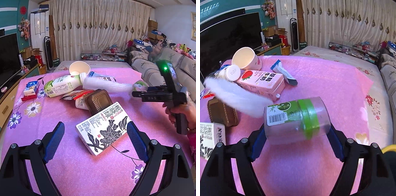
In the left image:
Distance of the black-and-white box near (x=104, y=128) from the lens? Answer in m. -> 0.179 m
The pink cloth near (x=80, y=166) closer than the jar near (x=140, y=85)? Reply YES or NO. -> YES
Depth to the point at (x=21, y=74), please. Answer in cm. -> 125.9 cm
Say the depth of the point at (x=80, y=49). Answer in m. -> 2.510 m
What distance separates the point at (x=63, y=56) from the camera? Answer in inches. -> 99.8 in
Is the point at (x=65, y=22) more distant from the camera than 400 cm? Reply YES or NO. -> NO
